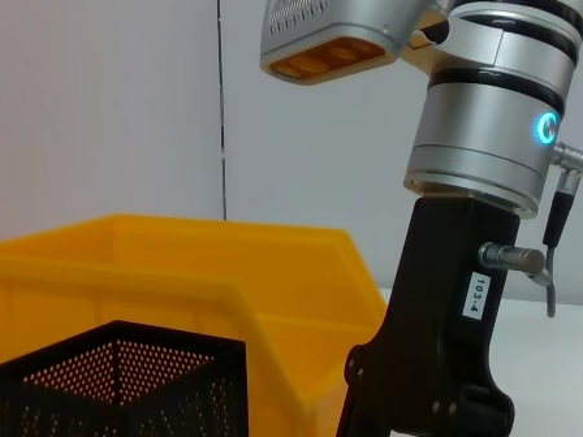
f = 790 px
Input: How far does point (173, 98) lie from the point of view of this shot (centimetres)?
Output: 78.0
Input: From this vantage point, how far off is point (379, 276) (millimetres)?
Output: 832
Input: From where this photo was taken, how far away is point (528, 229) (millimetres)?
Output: 772
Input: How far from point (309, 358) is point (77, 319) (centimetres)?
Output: 14.9
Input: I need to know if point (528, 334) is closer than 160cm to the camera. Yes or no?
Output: Yes.
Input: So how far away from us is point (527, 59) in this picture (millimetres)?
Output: 276
